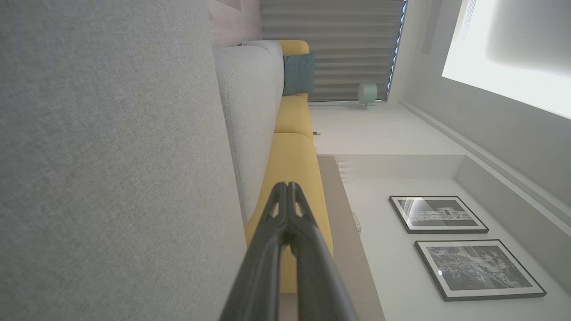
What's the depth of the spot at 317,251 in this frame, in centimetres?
Roughly 6.8 cm

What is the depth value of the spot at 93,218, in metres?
Roughly 0.140 m

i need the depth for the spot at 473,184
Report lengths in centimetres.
Roughly 197.6 cm

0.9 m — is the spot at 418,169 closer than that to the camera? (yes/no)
No

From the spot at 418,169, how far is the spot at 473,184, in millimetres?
Roughly 477 mm

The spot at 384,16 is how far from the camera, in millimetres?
Roughly 3103 mm

